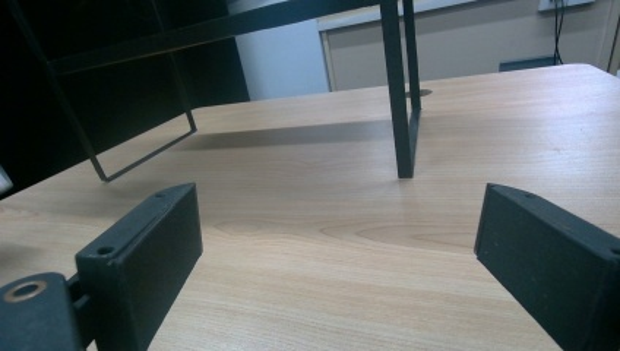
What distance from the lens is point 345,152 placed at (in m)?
0.320

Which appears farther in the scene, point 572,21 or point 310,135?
point 572,21

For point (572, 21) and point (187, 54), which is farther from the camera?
point (187, 54)

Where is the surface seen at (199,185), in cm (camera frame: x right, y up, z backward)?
(-11.1, -1.0, -32.0)

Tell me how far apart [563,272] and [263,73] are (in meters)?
1.932

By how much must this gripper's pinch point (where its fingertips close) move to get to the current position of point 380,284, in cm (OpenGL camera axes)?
(2.6, -4.7, -4.3)

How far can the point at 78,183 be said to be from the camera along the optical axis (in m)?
0.405

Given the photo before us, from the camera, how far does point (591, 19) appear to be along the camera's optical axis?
1260 millimetres

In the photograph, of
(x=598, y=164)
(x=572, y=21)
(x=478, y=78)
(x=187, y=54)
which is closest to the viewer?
(x=598, y=164)

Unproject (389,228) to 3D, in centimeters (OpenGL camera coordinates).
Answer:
(4.9, -3.3, -19.3)

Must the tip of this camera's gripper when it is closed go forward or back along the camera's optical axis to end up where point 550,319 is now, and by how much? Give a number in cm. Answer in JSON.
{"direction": "back", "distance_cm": 4.2}

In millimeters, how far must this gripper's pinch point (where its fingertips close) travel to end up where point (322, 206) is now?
121

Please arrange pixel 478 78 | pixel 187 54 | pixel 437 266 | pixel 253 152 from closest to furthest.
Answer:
pixel 437 266, pixel 253 152, pixel 478 78, pixel 187 54

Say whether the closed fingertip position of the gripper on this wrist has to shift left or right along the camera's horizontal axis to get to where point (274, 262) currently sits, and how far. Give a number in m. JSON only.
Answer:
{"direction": "left", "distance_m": 0.030}

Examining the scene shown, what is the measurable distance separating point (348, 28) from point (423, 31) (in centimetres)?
36.6

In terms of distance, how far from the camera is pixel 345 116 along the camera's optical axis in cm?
44.3

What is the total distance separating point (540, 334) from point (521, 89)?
0.369m

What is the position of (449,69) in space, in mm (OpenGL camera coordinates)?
(682, 515, -1541)

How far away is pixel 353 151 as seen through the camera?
1.045ft

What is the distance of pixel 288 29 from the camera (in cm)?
170.3

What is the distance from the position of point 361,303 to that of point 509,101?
329 millimetres

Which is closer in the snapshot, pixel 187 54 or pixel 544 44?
pixel 544 44

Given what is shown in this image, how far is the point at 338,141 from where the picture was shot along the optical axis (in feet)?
1.166

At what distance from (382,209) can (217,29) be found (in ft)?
0.591

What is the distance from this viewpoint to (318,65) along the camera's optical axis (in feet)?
5.684

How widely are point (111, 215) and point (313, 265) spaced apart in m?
0.221

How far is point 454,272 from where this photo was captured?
0.497 feet
